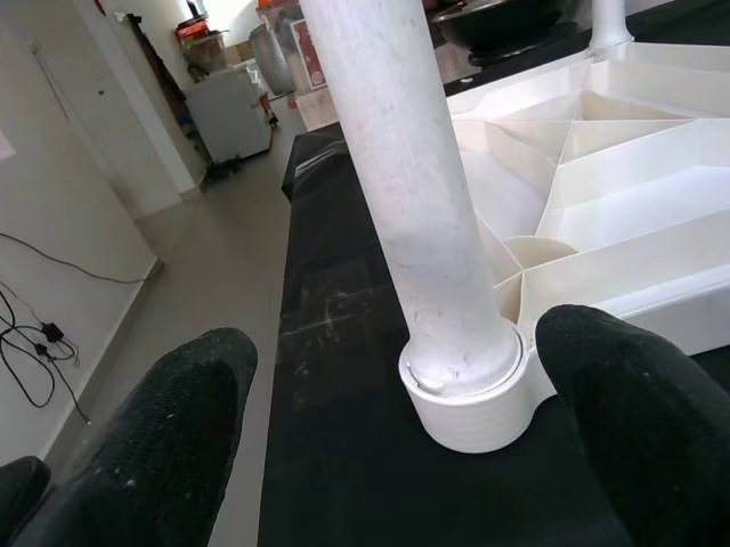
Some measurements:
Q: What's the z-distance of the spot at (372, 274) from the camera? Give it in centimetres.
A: Maybe 35.0 cm.
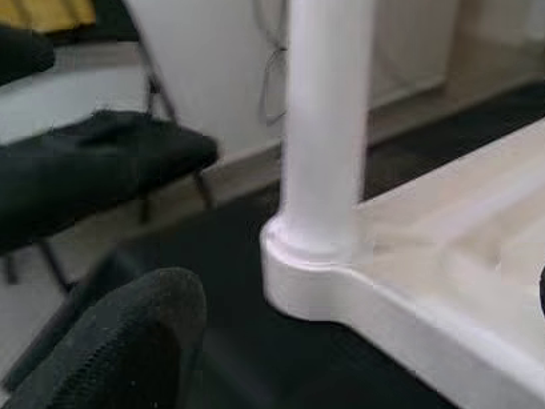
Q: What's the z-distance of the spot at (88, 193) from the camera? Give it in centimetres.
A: Maybe 16.6 cm.
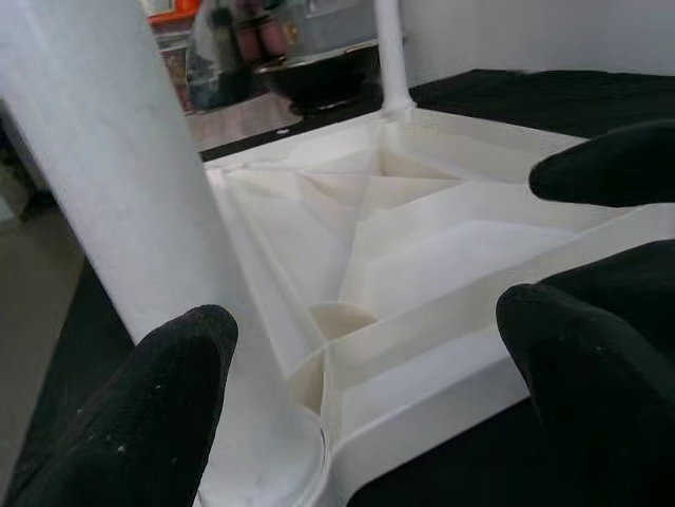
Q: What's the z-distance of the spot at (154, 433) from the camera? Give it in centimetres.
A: Maybe 6.4 cm.
